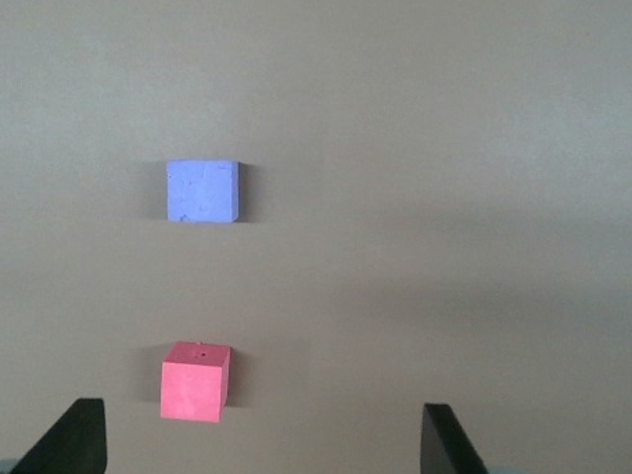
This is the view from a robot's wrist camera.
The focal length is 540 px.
Operator: The surface at [169, 4] or the surface at [627, 470]: which one is nearer the camera? Format: JSON
Robot: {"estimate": "surface at [169, 4]"}
